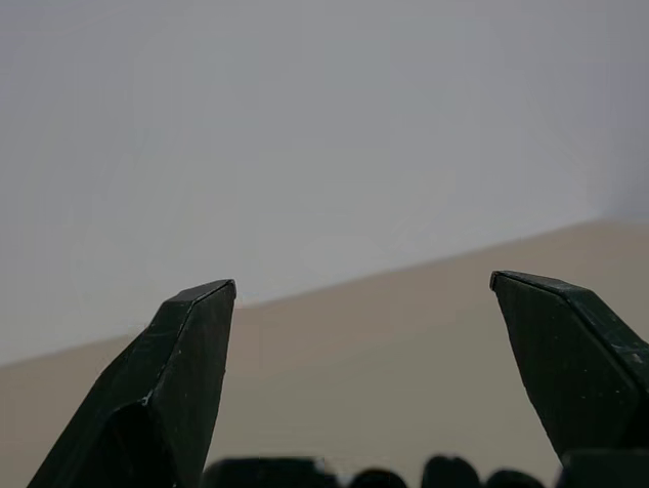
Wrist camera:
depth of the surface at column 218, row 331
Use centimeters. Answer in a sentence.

The camera's distance to the surface at column 218, row 331 comes out to 9.1 cm.

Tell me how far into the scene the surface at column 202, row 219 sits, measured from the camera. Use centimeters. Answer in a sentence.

Along the camera's viewing axis, the surface at column 202, row 219 is 55.5 cm out.

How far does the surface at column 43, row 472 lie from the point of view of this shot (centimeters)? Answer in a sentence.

The surface at column 43, row 472 appears at a camera distance of 5.2 cm.

